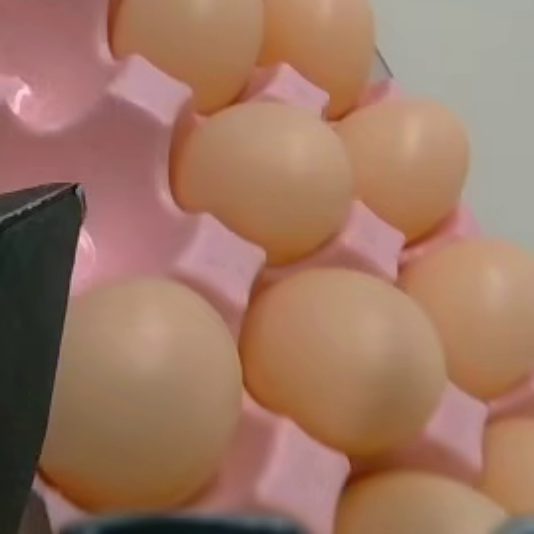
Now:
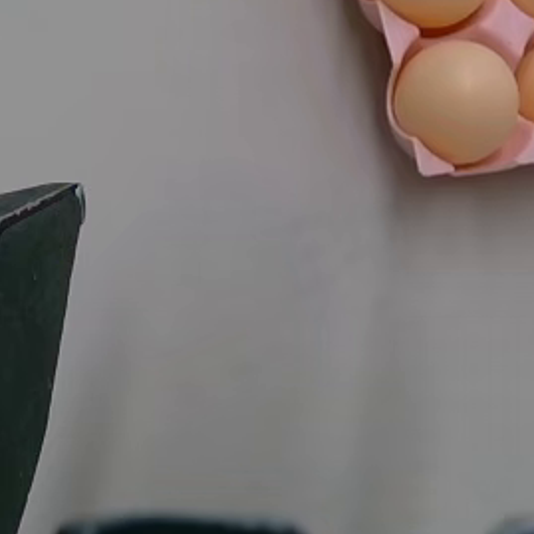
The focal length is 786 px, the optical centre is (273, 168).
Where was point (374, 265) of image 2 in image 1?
out of view
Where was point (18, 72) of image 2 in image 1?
out of view
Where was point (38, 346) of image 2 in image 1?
on the gripper
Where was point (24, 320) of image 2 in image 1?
on the gripper
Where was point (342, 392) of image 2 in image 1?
out of view
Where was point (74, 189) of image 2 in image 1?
on the gripper
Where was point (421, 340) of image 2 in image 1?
out of view
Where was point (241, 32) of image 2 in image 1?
out of view
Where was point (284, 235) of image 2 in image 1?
out of view
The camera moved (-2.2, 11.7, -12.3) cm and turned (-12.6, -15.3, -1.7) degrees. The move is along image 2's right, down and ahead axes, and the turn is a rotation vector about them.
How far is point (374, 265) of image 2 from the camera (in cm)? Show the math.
Match in image 1: out of view, so can't triangulate
Depth by eye ≈ 24.2 cm
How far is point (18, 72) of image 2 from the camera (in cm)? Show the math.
Match in image 1: out of view, so can't triangulate
Depth by eye ≈ 22.9 cm
